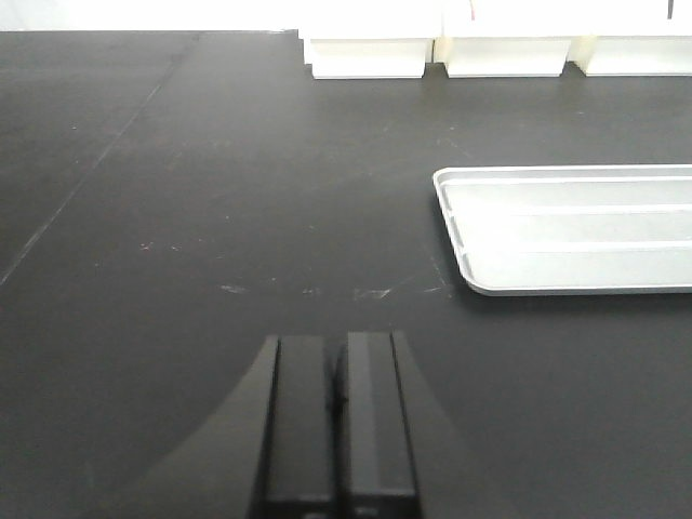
i need the depth for the surface at (x=635, y=275)
Answer in a sentence.

The camera sees the surface at (x=635, y=275) at a depth of 13.1 inches.

nearer the camera? the surface at (x=615, y=198) or the surface at (x=531, y=68)
Answer in a sentence.

Between the surface at (x=615, y=198) and the surface at (x=531, y=68), the one more in the foreground is the surface at (x=615, y=198).

Let me check the distance from the surface at (x=615, y=198) to the surface at (x=217, y=381). Answer in a sentence.

As the crow flies, the surface at (x=615, y=198) to the surface at (x=217, y=381) is 12.4 inches.

